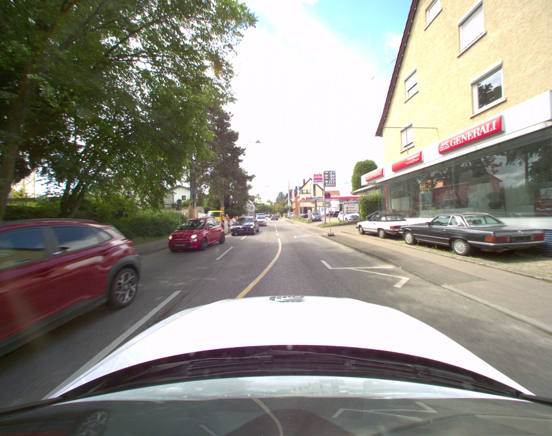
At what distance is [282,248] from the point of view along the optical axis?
32.2 feet

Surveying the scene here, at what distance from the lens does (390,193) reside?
15081 millimetres

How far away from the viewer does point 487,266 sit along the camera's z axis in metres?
5.33

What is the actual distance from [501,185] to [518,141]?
149 cm

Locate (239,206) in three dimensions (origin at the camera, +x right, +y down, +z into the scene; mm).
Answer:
(-8749, -2894, 53182)

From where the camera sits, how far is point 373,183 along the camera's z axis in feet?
51.3

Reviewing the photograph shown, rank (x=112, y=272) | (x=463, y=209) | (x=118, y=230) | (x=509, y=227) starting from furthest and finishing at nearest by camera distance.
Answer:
(x=463, y=209) → (x=509, y=227) → (x=118, y=230) → (x=112, y=272)

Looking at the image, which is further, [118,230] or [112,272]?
[118,230]

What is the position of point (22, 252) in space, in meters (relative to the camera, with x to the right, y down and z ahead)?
(-3.06, 0.41, 2.74)

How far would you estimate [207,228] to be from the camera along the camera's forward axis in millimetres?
10629

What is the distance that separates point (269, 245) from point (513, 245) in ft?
27.7

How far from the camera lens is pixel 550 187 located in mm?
6007

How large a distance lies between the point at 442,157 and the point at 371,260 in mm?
6195

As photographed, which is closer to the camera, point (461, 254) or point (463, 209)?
point (461, 254)

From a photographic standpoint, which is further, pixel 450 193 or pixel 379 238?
pixel 379 238

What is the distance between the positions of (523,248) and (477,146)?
3.74 m

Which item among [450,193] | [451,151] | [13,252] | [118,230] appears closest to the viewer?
[13,252]

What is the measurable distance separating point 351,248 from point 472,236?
426cm

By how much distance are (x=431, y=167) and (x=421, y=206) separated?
2043 mm

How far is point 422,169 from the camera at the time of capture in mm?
10786

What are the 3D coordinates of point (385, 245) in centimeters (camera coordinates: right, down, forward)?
(468, 116, 907)

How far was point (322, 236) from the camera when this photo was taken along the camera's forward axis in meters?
14.8

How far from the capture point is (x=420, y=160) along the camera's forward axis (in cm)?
931
